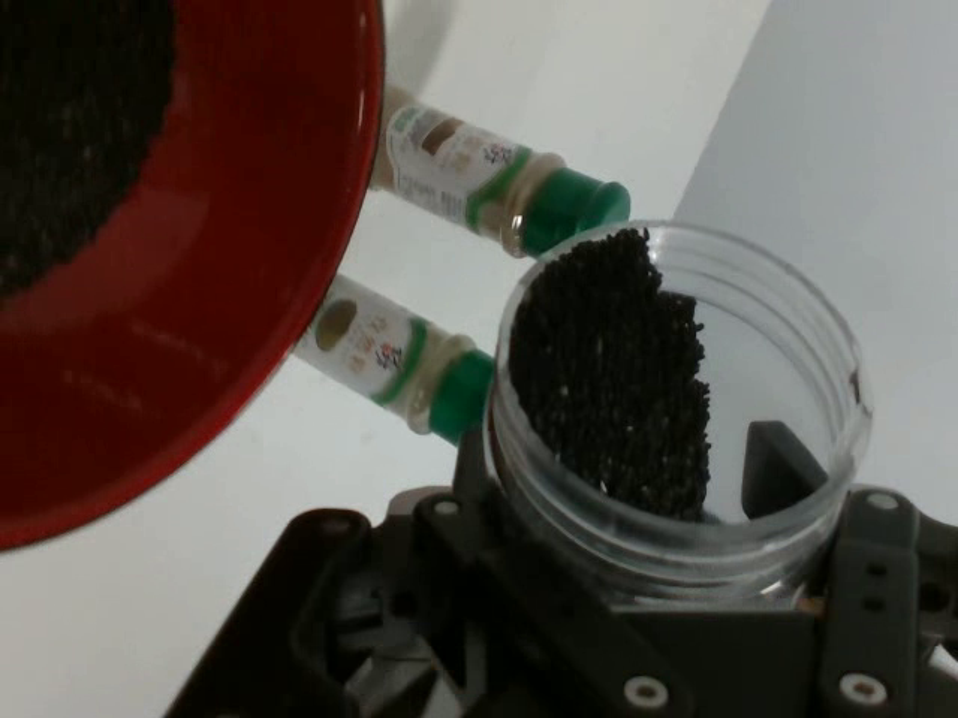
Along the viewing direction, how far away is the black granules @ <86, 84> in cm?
Somewhere near 20.3 cm.
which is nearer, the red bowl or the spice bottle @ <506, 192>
The closer one is the red bowl.
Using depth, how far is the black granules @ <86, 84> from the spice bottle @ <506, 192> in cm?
My estimate is 14.0 cm.
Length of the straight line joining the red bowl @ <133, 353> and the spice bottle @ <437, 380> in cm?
Approximately 10.2 cm.
